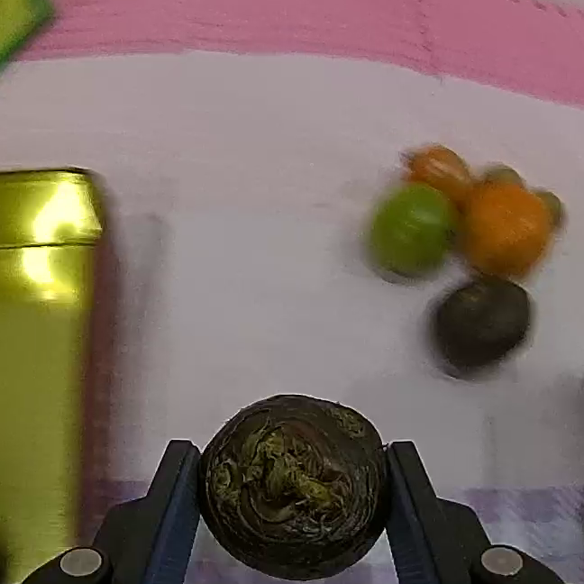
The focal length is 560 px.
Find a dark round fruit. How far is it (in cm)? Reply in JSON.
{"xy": [293, 476], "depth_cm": 10.0}
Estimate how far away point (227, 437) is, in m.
0.11
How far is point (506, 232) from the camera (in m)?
0.21
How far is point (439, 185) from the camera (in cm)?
22.6
